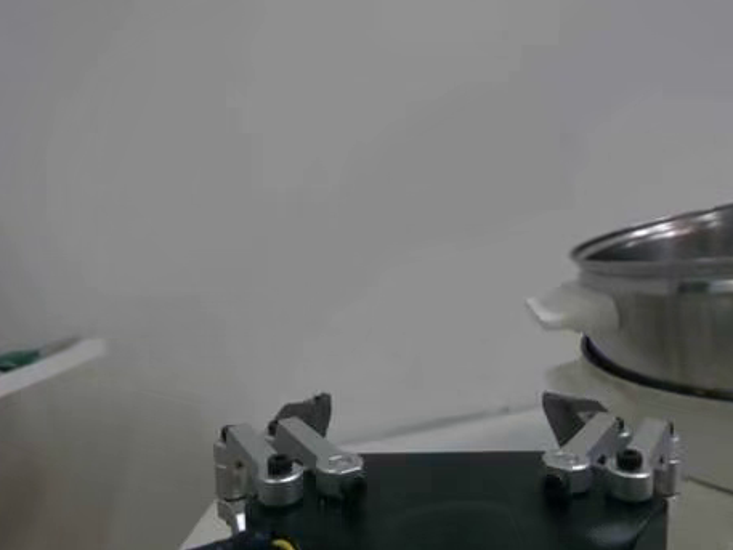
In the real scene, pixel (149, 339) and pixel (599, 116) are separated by 63.7 centimeters, point to point.
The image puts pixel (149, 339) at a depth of 72.0 centimeters.
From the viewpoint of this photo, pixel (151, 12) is 67.0 centimeters away.
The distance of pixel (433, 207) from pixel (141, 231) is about 37.7 centimeters.
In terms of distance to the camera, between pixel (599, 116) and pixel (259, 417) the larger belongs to pixel (259, 417).
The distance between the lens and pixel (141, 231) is 70.4 centimeters.
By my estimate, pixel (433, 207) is 65.1 centimeters from the camera.
